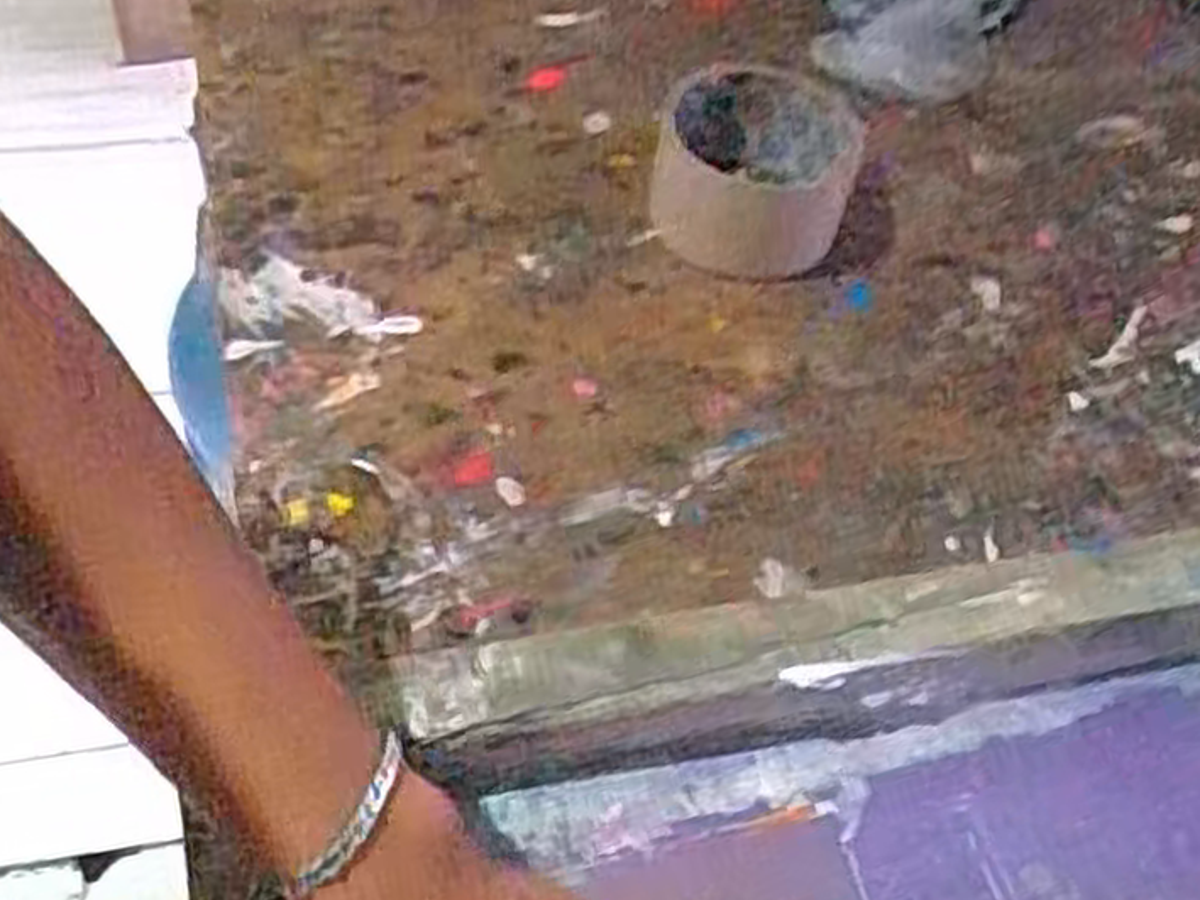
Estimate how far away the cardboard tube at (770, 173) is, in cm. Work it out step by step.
Edges: (651, 167), (862, 167)
Physical size ≈ 9.2 cm
Size in the image = 862 − 651 = 211 px
Focal length ≈ 1330 px
Distance = focal length × physical size / size in the image = 1330 × 9.2 / 211 = 58.0 cm
